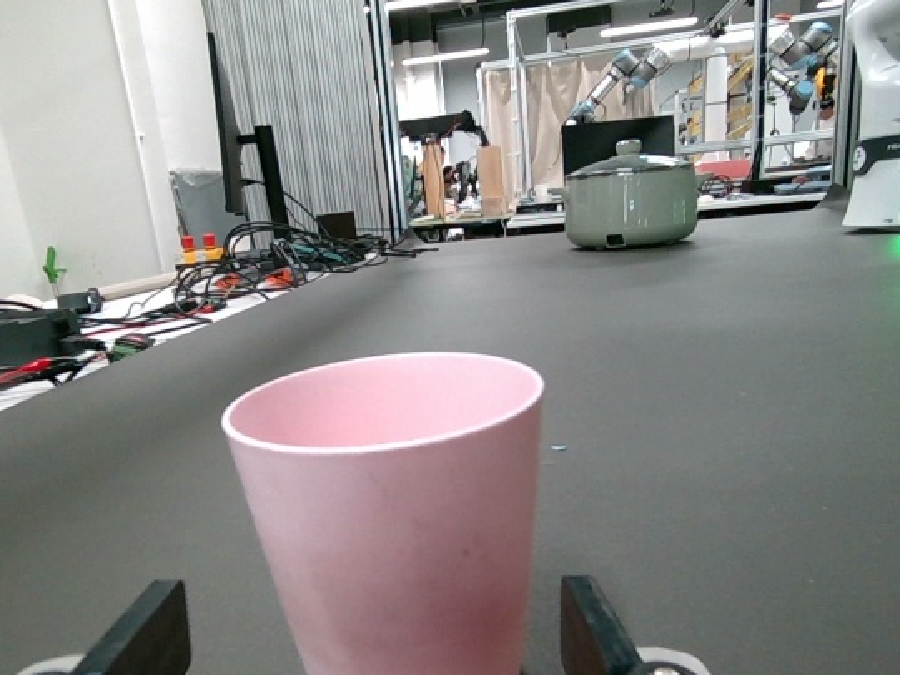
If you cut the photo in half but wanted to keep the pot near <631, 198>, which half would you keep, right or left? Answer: Right.
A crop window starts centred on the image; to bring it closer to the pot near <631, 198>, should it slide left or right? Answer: Right.
